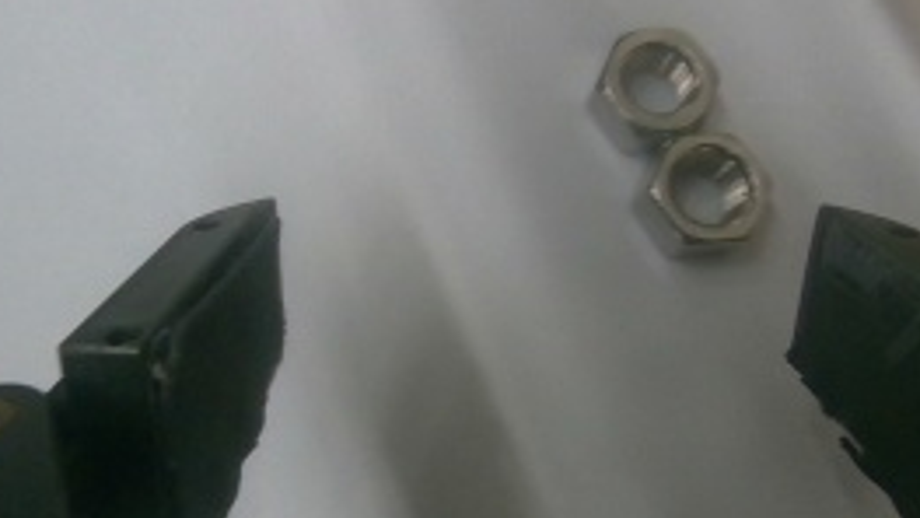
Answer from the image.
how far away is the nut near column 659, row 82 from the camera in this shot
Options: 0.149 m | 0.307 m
0.149 m
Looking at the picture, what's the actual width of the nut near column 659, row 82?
0.022 m.
